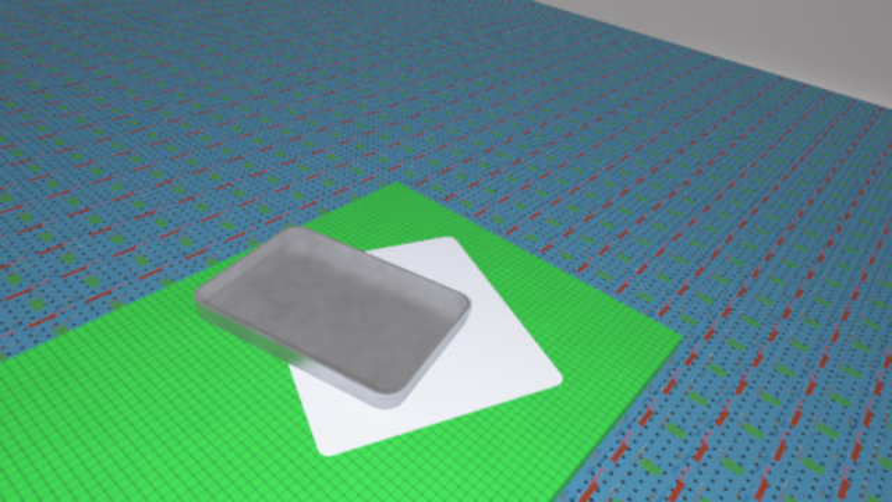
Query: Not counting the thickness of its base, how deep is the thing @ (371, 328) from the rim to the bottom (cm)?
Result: 2.2
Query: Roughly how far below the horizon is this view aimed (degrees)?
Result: 36
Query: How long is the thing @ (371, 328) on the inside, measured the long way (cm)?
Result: 30.0
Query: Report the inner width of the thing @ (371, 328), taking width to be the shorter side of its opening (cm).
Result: 20.3
